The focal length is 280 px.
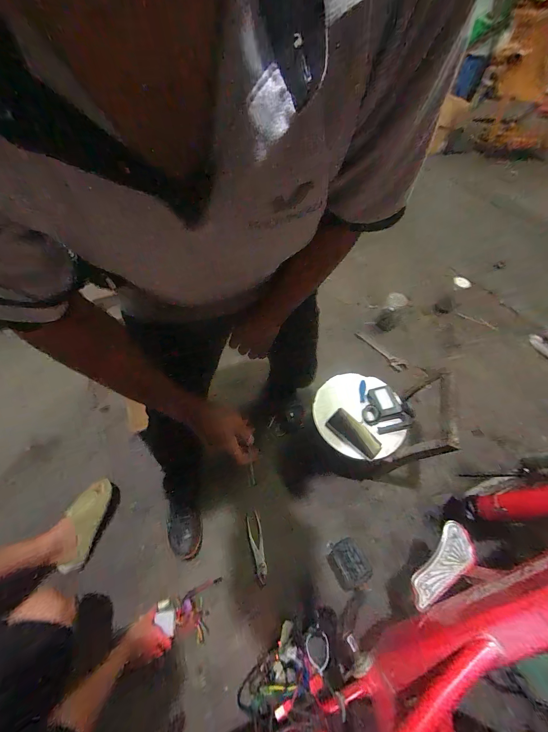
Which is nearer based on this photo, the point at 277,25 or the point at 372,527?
the point at 277,25

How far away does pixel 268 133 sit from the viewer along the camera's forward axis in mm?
146

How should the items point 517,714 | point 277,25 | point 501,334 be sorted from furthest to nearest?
point 501,334, point 517,714, point 277,25

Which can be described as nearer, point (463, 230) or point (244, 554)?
point (244, 554)

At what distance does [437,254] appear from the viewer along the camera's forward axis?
60.37 inches

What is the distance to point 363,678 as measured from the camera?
47.6 centimetres

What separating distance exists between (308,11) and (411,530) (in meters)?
1.098

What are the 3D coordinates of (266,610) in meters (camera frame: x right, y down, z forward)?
(-0.020, 0.658, 0.742)

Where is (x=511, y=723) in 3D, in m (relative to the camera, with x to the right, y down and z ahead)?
(0.548, 0.824, 0.637)

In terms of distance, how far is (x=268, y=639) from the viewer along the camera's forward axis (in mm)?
708

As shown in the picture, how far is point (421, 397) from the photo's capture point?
128.4cm

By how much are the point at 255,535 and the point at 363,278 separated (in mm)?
1199

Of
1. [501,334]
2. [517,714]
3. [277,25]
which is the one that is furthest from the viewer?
[501,334]

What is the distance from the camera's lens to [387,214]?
0.322 m

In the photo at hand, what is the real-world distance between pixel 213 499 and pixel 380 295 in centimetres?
114.0

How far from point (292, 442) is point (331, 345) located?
566mm

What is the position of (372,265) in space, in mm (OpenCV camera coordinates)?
(484, -493, 1356)

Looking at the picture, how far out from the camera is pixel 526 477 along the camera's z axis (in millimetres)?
783

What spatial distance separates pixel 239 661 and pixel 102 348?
85.4cm

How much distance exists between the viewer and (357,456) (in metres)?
0.787

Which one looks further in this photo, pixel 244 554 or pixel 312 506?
pixel 312 506

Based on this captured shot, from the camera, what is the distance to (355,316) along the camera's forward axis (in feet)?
4.498

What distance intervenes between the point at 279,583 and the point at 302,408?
56.5 centimetres
